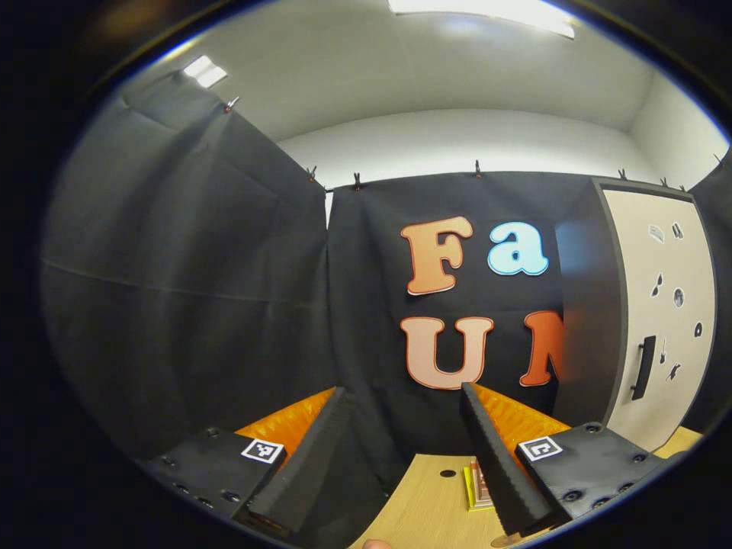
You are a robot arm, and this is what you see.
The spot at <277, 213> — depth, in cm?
Approximately 80.7 cm
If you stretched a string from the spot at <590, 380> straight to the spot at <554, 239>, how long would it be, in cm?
Approximately 66.6 cm
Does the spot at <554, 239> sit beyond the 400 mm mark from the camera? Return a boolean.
True
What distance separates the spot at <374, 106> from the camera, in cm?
Approximately 181.6 cm
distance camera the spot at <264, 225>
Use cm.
Approximately 74.3 cm
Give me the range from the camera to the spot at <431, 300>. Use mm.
Approximately 907 mm
